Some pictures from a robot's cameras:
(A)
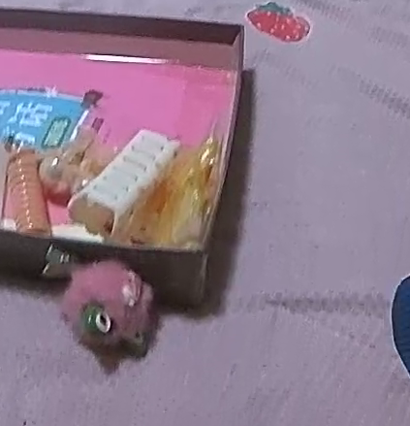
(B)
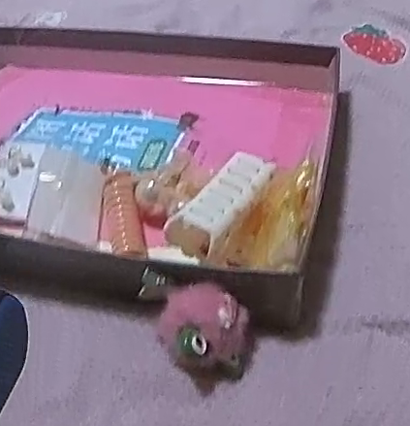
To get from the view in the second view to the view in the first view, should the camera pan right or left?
Right.
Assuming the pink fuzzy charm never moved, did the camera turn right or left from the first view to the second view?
Left.
